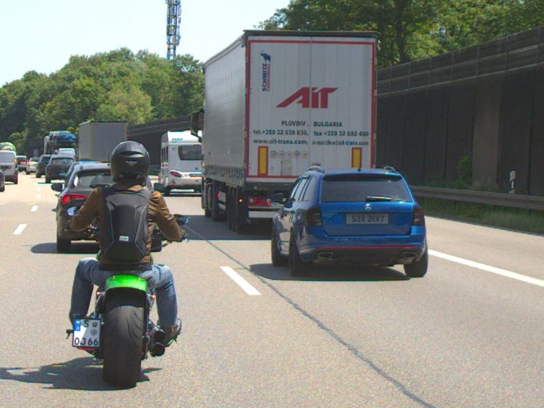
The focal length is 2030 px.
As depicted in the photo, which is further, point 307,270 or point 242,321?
point 307,270

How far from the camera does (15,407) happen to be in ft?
40.8

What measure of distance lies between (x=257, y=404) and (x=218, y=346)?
145 inches

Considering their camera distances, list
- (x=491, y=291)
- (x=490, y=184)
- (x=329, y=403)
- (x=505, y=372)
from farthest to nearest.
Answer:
(x=490, y=184), (x=491, y=291), (x=505, y=372), (x=329, y=403)

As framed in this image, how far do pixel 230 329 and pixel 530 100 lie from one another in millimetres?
38983

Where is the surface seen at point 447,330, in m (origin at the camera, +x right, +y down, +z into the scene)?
(1.60, 1.15, 18.62)

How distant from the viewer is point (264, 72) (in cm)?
3849

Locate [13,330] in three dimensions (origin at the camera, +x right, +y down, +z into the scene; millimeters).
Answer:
(-2303, 1126, 18026)

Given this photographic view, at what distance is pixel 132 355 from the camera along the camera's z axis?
42.0 feet

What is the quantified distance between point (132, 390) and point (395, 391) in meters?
1.91

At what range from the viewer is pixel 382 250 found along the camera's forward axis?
2575cm

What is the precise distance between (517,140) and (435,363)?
43.2m

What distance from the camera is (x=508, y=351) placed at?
16648 millimetres

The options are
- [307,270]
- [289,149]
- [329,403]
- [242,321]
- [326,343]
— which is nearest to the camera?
[329,403]

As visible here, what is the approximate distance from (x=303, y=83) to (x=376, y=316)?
19.1m

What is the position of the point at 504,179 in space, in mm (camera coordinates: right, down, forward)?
(6772, -715, 59596)

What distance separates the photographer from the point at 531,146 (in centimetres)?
5611

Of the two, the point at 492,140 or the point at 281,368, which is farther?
the point at 492,140

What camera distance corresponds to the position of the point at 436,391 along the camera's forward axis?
45.2 feet

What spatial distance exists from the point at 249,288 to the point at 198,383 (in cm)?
1038

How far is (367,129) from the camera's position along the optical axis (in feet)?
128

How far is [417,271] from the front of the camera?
91.0 ft
